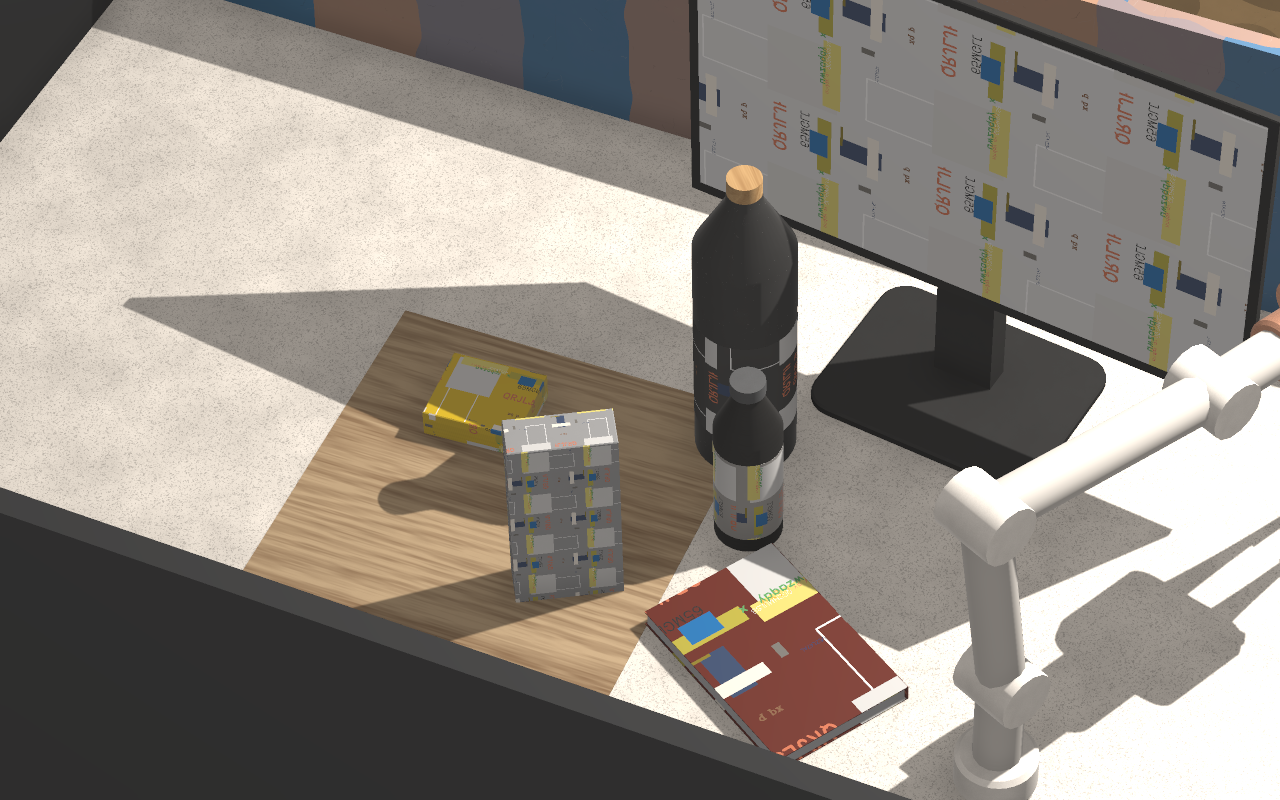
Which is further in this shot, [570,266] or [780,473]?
[570,266]

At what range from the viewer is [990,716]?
3326mm

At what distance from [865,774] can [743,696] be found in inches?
4.72

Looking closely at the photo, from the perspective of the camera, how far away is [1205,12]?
5307 millimetres

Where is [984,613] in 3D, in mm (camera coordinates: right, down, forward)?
(261, 161, 3217)

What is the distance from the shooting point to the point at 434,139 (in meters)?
3.931

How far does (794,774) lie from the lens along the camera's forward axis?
2677 mm

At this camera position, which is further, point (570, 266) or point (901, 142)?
point (570, 266)

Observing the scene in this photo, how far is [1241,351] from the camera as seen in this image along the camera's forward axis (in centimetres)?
329.0

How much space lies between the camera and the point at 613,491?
11.353 feet

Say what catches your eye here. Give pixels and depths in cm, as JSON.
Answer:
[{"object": "monitor", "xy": [988, 206], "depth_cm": 351.6}, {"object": "book", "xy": [776, 655], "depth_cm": 348.3}]

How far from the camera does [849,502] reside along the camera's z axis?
3617mm

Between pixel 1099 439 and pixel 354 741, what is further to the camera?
pixel 1099 439

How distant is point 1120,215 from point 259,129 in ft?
2.966

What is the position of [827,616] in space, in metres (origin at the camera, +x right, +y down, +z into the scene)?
(0.155, 0.179, 3.510)

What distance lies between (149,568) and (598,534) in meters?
0.745

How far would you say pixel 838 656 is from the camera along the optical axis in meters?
3.481

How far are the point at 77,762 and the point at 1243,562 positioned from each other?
1060 millimetres
